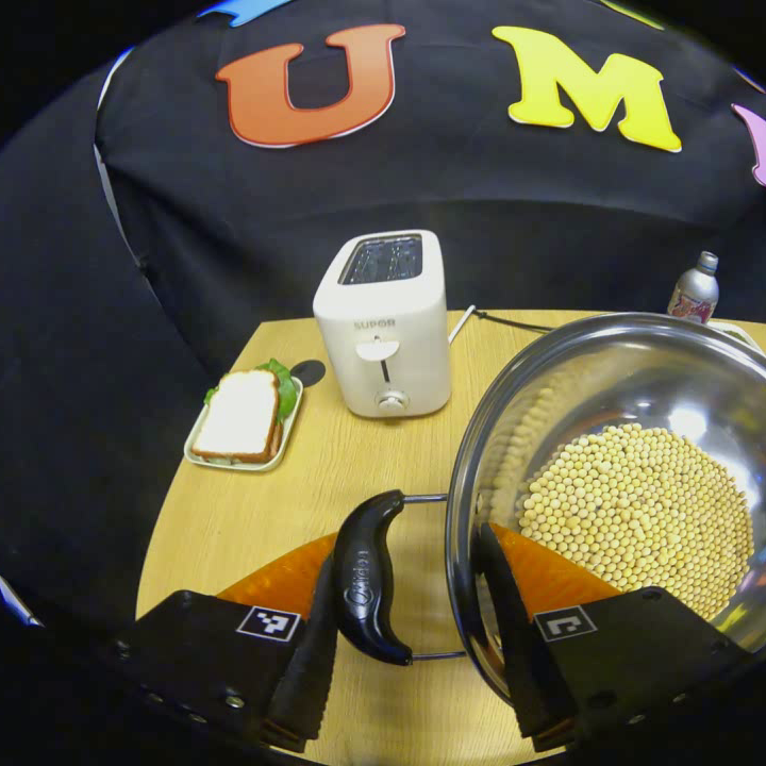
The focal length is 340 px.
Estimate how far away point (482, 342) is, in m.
0.456
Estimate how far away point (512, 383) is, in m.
0.152
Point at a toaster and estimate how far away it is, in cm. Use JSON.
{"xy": [380, 310], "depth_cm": 26.7}
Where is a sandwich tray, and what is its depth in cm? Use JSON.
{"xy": [210, 464], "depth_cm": 30.5}
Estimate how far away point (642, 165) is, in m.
0.373
